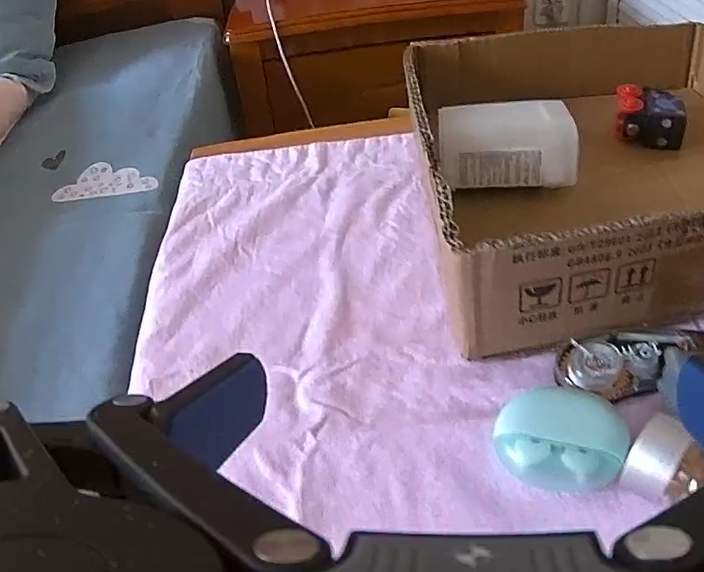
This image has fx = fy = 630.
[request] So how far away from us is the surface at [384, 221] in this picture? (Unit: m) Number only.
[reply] 0.404
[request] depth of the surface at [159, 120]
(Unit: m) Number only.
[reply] 0.744
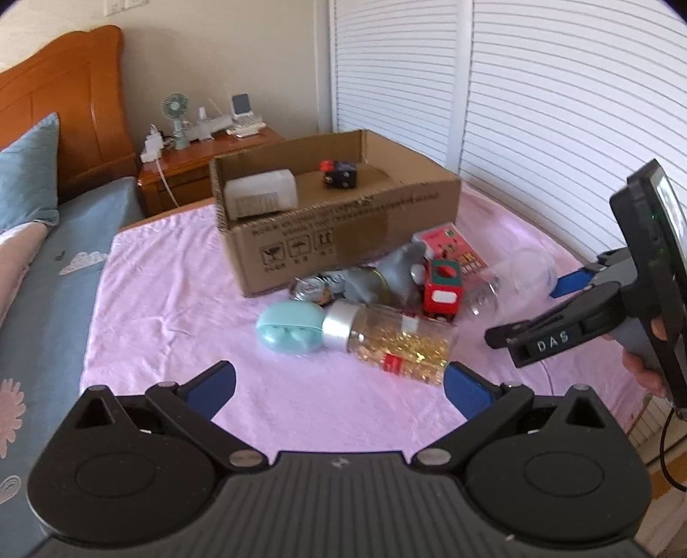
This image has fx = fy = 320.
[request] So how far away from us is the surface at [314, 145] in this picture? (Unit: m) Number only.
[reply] 0.467
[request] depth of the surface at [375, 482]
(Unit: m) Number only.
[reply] 0.050
